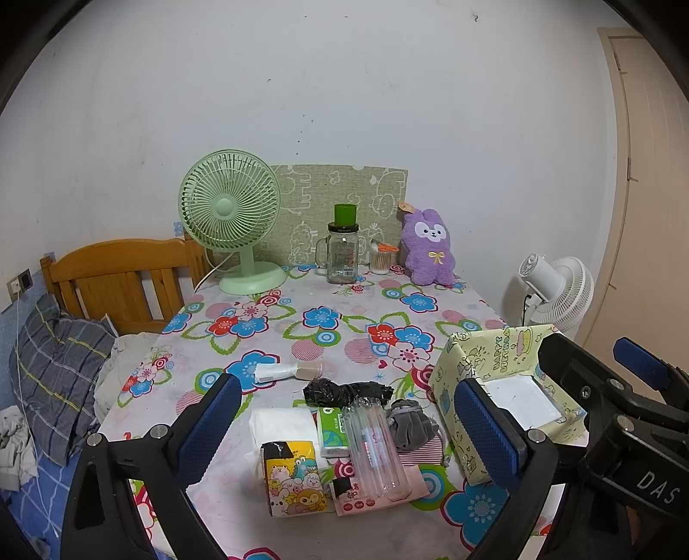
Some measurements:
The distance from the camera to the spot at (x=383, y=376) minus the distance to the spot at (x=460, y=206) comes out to -34.8 centimetres.
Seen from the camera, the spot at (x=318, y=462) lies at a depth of 24.3 centimetres.
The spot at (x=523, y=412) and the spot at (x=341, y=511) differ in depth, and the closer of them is the spot at (x=341, y=511).
